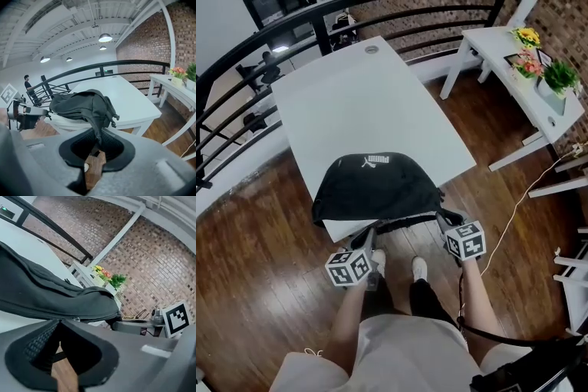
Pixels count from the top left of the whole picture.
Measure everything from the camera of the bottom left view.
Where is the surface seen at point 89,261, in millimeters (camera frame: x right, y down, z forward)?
(-146, -687, 1973)

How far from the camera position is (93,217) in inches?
77.09

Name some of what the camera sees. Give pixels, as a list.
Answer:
- bag (17, 285)

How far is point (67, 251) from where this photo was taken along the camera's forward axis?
2167 mm

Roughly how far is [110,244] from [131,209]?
107.4 centimetres

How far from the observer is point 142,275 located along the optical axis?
5.687 feet

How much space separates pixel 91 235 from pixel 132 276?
51.47 inches

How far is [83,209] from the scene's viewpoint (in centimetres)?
202.2

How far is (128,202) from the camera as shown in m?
1.637

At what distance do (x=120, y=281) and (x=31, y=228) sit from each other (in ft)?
14.724

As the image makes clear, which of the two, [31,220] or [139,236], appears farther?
[31,220]

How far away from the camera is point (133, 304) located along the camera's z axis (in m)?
1.783

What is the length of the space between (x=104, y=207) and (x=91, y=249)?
1.229m

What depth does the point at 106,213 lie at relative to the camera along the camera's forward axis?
1861 millimetres

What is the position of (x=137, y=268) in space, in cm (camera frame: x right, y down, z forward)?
(74.0, -44.1, 175.1)

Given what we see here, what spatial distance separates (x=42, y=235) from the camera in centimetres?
247.8

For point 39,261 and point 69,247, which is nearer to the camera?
point 39,261

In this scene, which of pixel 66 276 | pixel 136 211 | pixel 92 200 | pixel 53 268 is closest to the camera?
pixel 53 268
